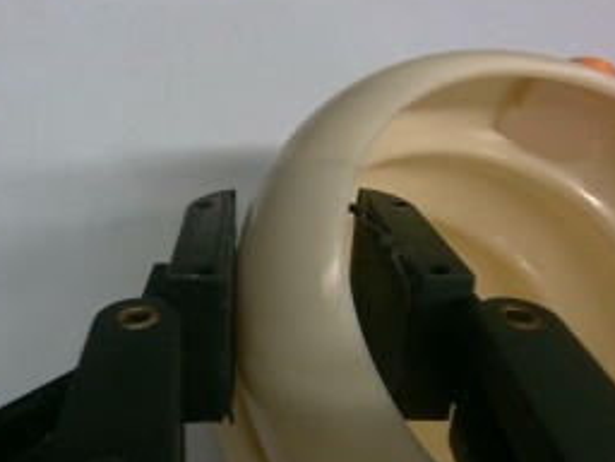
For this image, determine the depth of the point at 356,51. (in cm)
Approx. 22.9 cm.

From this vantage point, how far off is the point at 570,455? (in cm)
Approx. 5.3 cm.

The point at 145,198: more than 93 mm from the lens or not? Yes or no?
Yes.

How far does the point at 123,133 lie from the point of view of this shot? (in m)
Approx. 0.187 m.

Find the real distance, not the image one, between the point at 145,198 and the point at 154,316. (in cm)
Approx. 11.7 cm.

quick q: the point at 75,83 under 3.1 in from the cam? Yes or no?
No.

